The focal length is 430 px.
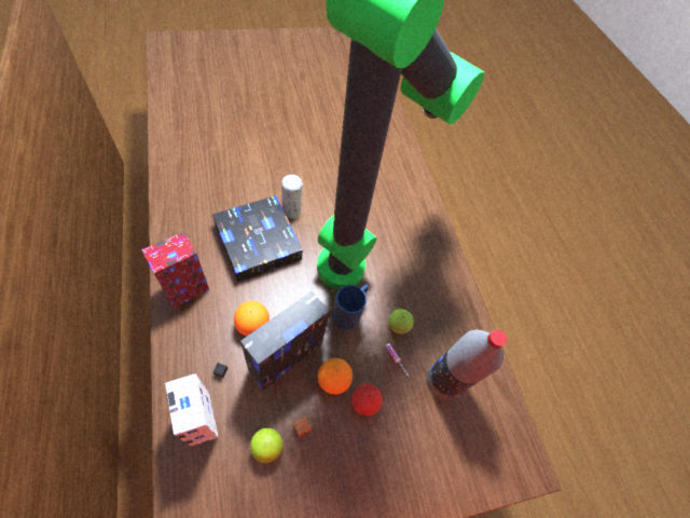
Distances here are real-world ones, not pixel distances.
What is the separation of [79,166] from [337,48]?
1.022m

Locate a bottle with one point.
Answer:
(466, 364)

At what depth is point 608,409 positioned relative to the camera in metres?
1.741

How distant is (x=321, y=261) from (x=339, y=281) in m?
0.071

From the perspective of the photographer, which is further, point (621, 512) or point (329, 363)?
point (621, 512)

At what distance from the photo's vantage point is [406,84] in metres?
0.738

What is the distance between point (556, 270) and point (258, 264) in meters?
1.576

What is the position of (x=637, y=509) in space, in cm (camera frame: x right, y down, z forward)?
(106.9, 91.6, 156.5)

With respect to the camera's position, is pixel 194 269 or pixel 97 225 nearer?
pixel 194 269

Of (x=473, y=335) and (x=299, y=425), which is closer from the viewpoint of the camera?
(x=473, y=335)

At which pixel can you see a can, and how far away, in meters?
(291, 195), 1.120 meters

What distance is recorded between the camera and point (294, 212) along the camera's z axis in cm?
118.6

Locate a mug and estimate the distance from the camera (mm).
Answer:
[352, 303], 1092 mm

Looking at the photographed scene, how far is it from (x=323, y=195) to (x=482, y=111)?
171.7 cm

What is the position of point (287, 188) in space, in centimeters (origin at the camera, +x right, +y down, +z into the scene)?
(-14.8, -18.1, 110.1)

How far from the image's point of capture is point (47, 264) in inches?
45.10

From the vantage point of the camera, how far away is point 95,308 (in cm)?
143.7

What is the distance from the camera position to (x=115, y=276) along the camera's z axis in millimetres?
1697

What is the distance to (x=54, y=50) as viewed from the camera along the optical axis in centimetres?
139.9

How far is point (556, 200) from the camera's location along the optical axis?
228.1 centimetres

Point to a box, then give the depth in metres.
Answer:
[191,410], 0.776 metres
